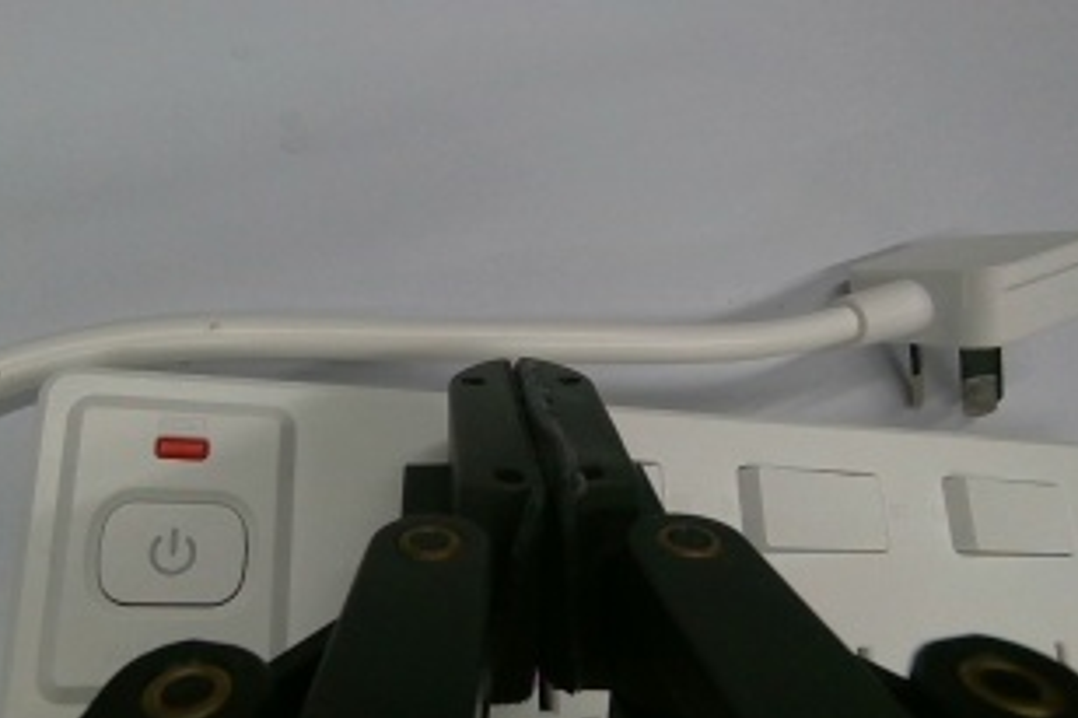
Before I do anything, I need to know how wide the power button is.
1.8 centimeters.
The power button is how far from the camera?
9.7 centimeters.
